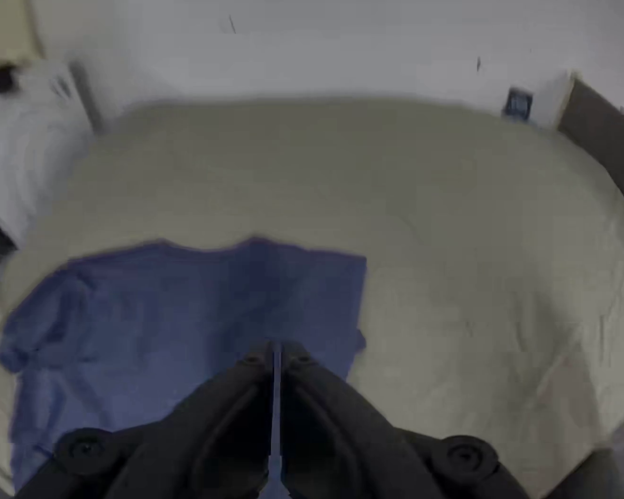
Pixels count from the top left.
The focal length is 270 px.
The z-distance from the camera to pixel (321,77) is 0.839 m.
Along the camera's viewing axis, pixel (319,20) is 0.671 m out.
Pixel (435,394) has a depth from the camera of 0.280 m.
The 3D distance between pixel (435,394) and pixel (287,60) comes to 0.993 m.
